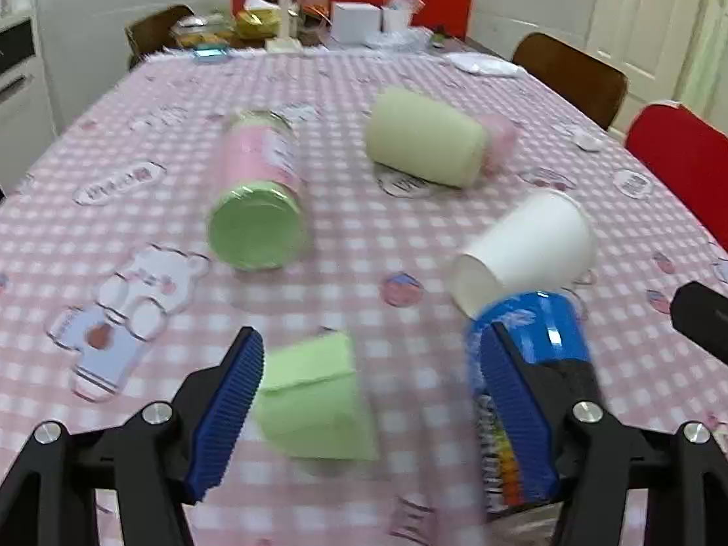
In the photo, is the white paper cup near [543, 243] further right or further left than the green lid near [255, 226]?
[a] right [b] left
-> a
From what you can see, is the green lid near [255, 226] too wide to fit between fingers opened to 40 millimetres?
[a] No [b] Yes
-> b
